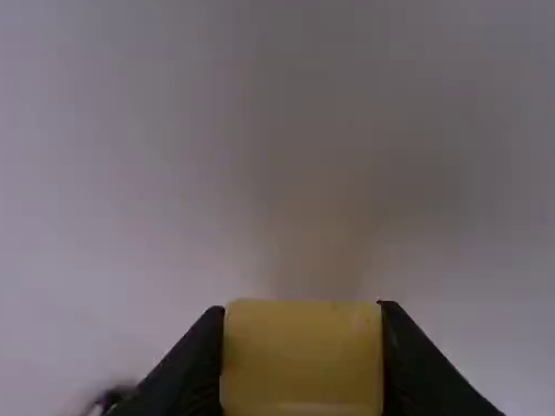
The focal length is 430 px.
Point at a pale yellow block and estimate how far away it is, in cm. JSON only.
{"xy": [303, 361], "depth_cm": 8.3}
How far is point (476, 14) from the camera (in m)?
0.09
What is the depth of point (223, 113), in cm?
10.6
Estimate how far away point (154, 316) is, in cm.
15.0
